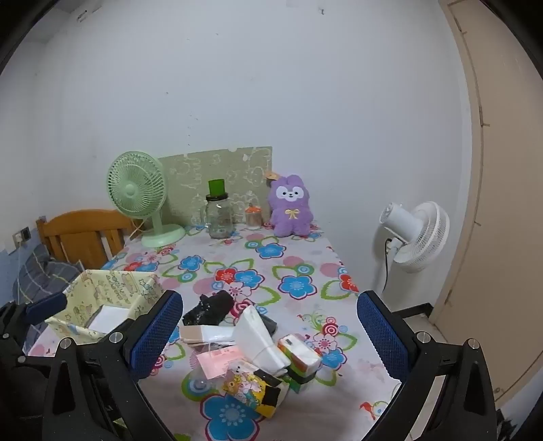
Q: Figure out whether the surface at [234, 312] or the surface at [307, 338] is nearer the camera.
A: the surface at [307, 338]
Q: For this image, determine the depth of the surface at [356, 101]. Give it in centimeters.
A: around 63.2 cm
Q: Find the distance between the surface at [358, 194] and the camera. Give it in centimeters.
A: around 77.6 cm
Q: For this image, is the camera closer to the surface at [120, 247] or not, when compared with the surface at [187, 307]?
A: no
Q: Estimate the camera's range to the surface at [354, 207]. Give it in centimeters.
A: around 79.4 cm
